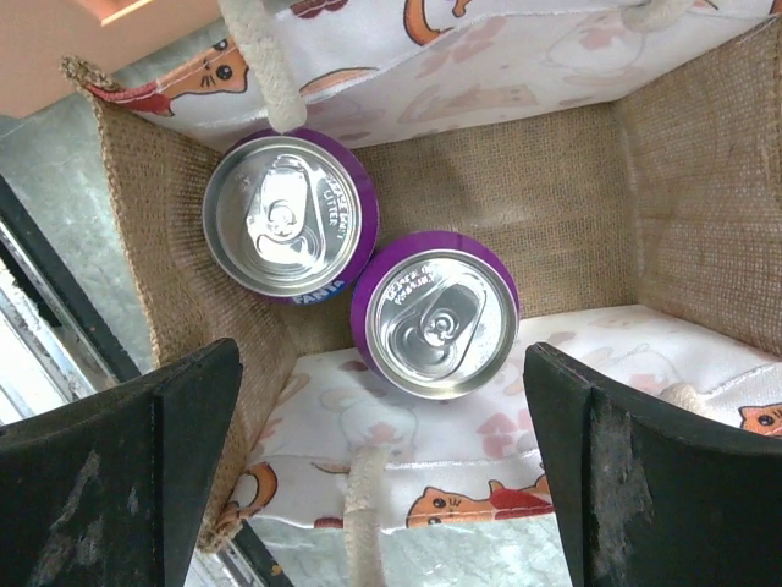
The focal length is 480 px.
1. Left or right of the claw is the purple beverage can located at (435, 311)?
Going by the photo, right.
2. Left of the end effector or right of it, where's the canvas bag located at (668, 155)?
I'm going with right.
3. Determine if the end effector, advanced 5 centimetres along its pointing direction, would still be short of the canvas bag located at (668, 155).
Yes
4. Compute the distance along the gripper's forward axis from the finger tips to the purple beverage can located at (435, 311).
Around 19 millimetres to go.
